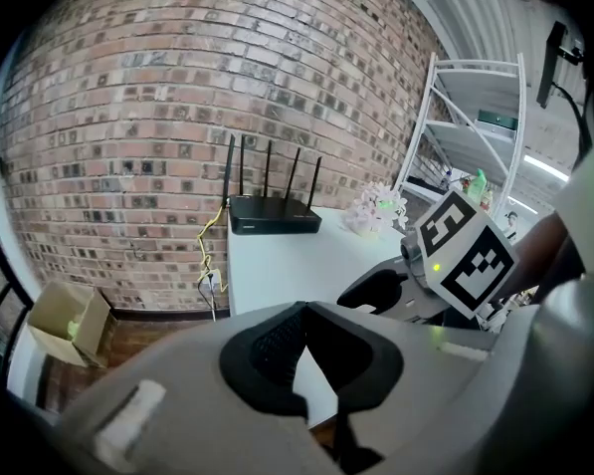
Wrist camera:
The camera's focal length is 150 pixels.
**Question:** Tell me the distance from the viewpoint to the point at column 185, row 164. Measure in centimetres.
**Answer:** I'd estimate 40.6 cm.

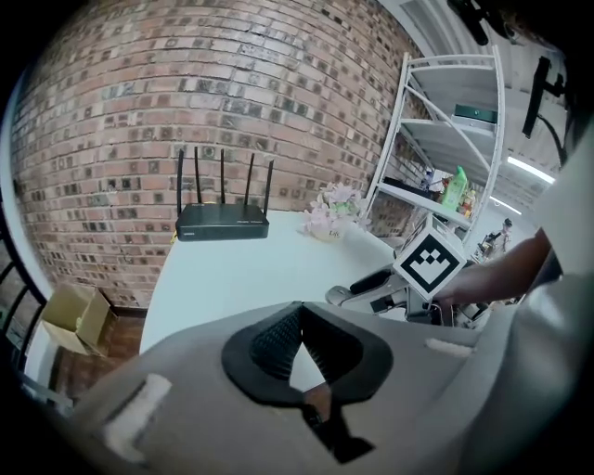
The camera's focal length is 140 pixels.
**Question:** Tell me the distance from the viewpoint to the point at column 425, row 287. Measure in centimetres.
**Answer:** I'd estimate 12.4 cm.

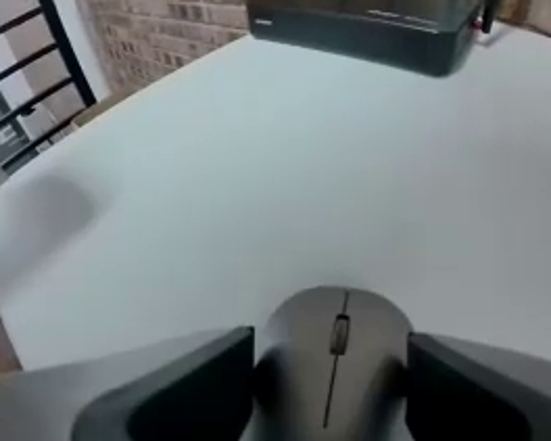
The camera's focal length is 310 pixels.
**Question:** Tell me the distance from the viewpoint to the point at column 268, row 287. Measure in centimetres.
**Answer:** I'd estimate 15.6 cm.

